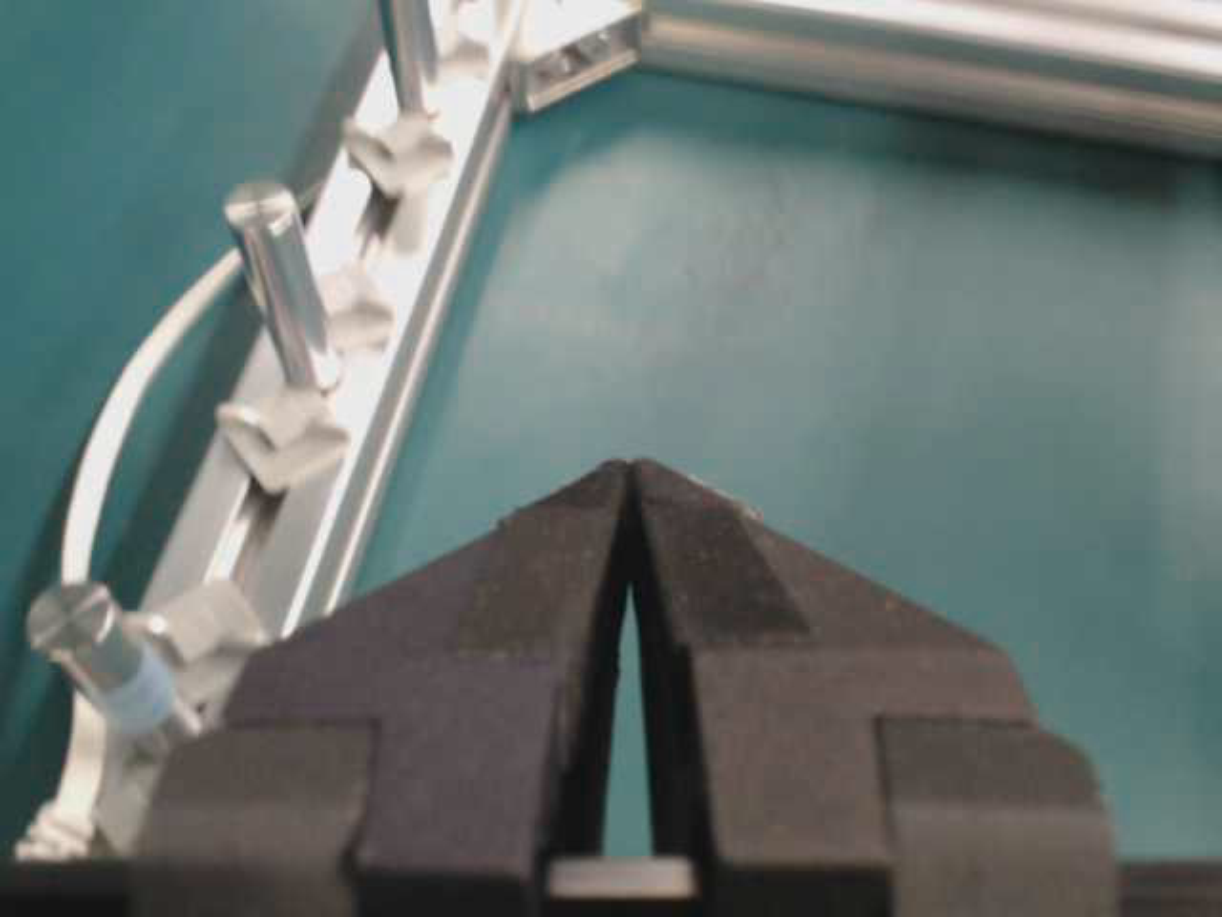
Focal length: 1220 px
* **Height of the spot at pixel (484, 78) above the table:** 3.1cm
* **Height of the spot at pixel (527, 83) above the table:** 1.5cm
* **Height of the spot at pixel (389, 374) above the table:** 2.8cm
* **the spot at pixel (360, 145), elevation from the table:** 3.5cm
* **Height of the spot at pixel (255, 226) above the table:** 8.1cm
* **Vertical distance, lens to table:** 24.4cm
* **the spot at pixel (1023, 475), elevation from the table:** 0.0cm
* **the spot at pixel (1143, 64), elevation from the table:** 2.6cm
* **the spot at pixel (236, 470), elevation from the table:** 3.0cm
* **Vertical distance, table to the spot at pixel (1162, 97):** 1.7cm
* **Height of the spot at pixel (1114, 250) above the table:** 0.0cm
